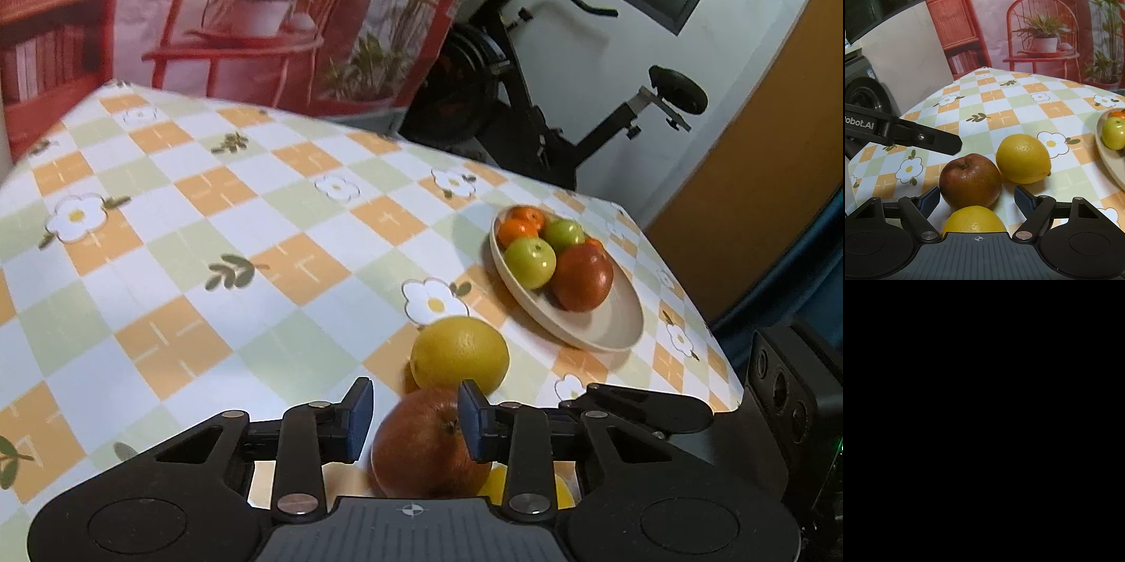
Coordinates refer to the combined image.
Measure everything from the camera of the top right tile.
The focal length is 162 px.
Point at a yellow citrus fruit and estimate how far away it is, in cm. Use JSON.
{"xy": [1024, 158], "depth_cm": 15.4}
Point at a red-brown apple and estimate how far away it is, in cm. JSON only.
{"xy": [970, 178], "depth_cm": 14.6}
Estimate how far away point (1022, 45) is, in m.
0.658
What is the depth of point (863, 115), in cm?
7.4
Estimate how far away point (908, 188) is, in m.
0.225
